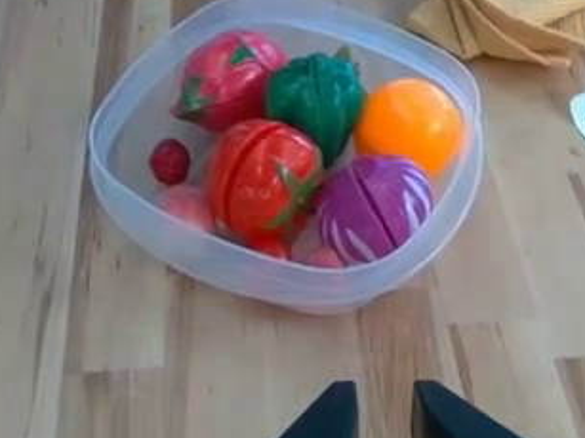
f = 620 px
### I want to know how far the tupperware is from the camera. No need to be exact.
~11 inches

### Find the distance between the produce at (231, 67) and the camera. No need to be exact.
~12 inches

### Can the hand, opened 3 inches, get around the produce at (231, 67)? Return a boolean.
true

